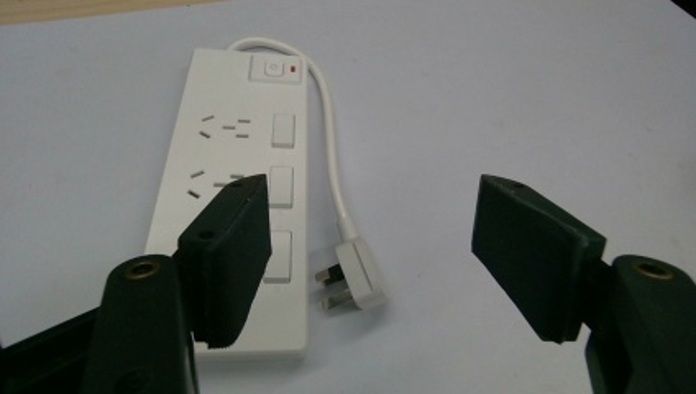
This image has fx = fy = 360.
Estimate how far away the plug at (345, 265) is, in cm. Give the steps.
Physical size: about 3.3 cm
Edge pixels: (340, 244), (355, 305)
Size in the image = sqrt((355 - 340)^2 + (305 - 244)^2) = 63 px
Distance = focal length * physical size / size in the image = 360 * 3.3 / 63 = 18.9 cm
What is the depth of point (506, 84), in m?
0.34
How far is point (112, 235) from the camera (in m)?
0.21
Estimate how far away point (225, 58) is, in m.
0.26
